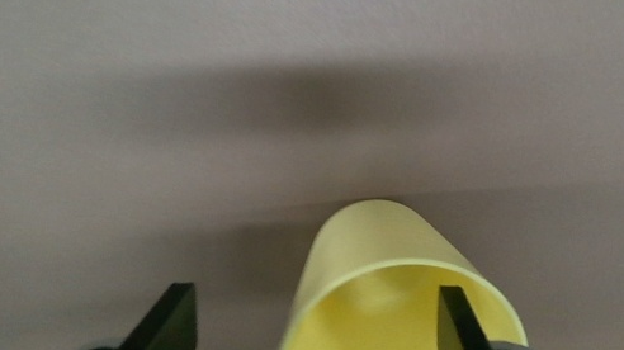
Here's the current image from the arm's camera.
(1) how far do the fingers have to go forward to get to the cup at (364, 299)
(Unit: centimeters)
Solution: Still 6.3 centimetres.
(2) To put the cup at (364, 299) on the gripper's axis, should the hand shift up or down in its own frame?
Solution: Shift down.
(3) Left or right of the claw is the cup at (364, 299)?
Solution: Right, no doubt.
